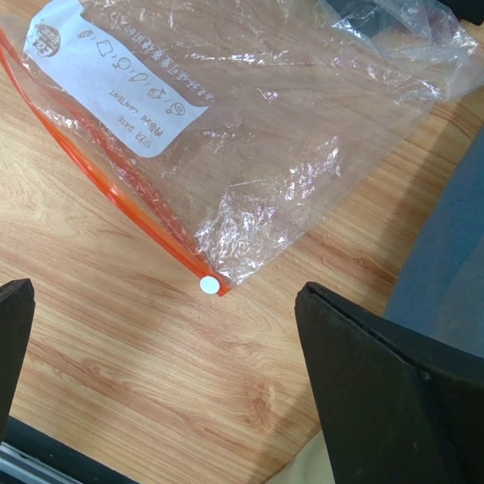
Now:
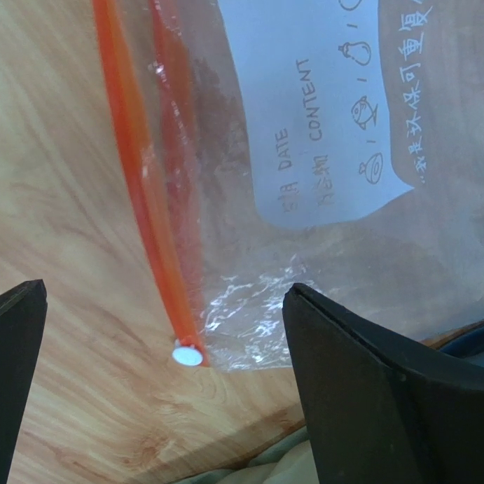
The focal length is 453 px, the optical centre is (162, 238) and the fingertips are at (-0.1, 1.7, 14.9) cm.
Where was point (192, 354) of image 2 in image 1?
[210, 281]
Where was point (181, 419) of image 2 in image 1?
[261, 359]
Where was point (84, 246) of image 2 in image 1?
[113, 238]
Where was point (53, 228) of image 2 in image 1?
[94, 234]
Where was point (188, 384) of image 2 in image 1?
[240, 320]
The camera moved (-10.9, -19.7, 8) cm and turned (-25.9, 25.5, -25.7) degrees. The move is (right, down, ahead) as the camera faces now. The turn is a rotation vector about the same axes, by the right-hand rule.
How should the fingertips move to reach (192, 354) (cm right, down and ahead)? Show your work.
Same point in image 1: (210, 281)
Lens distortion: small
Without the rotation = (210, 281) rotated by (25.9, -25.5, 25.7) degrees = (26, 38)
Disparity in y = 38 - 354 = -316 px
Pixels from centre = 38 - 238 = -200 px
Depth = (focal length * move down - pixels from centre * move ahead) / disparity = (453 * (-19.7) - (-200) * 8) / (-316) = (-8924.1 - (-1600)) / (-316) = -7324.1 / (-316) = 23.2 cm
Right of the camera = (x - centre x) * depth / focal length = (192 - 162) * 23.2 / 453 = 1.5 cm
Down from the camera = (y - centre y) * depth / focal length = (354 - 238) * 23.2 / 453 = 5.9 cm
Offset = (right, down, depth) - fingertips = (1.5, 5.9, 23.2) - (-0.1, 1.7, 14.9) = (1.6, 4.2, 8.3) cm
Between the fingers? no
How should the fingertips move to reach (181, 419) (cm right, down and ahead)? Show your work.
Same point in image 1: (261, 359)
Lens distortion: small
Without the rotation = (261, 359) rotated by (25.9, -25.5, 25.7) degrees = (44, 139)
Disparity in y = 139 - 419 = -280 px
Pixels from centre = 139 - 238 = -99 px
Depth = (focal length * move down - pixels from centre * move ahead) / disparity = (453 * (-19.7) - (-99) * 8) / (-280) = (-8924.1 - (-792)) / (-280) = -8132.1 / (-280) = 29.0 cm
Right of the camera = (x - centre x) * depth / focal length = (181 - 162) * 29.0 / 453 = 1.2 cm
Down from the camera = (y - centre y) * depth / focal length = (419 - 238) * 29.0 / 453 = 11.6 cm
Offset = (right, down, depth) - fingertips = (1.2, 11.6, 29.0) - (-0.1, 1.7, 14.9) = (1.3, 9.9, 14.1) cm
Between the fingers? no
